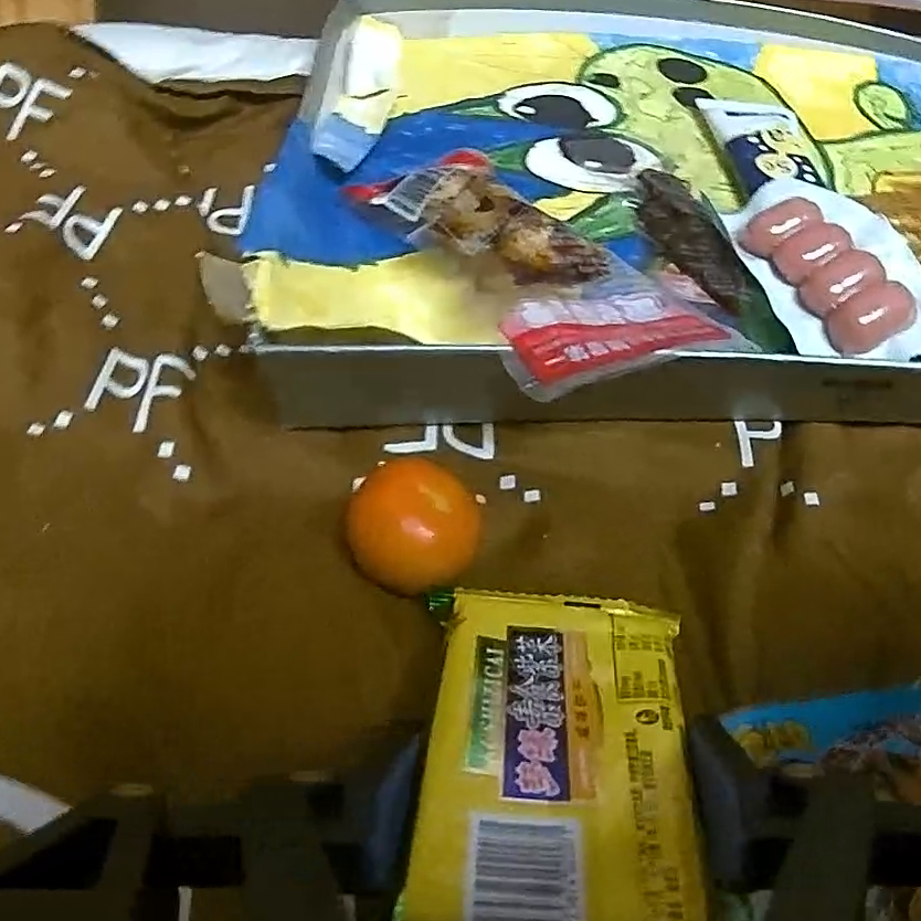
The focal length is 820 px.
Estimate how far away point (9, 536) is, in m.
0.167
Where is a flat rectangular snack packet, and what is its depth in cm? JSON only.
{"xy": [569, 804], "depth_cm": 12.8}
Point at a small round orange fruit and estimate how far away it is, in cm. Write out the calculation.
Location: (414, 525)
Edge pixels: (388, 591), (438, 463)
Size in pixels = sqrt((438 - 388)^2 + (591 - 463)^2) = 137 px
Real size ≈ 3.3 cm
Depth = focal length * real size / size in pixels = 820 * 3.3 / 137 = 19.8 cm
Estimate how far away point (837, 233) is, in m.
0.255
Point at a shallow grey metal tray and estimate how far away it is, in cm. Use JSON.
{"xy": [773, 412], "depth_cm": 23.6}
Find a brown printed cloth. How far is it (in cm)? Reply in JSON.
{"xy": [0, 484], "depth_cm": 17.5}
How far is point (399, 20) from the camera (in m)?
0.330
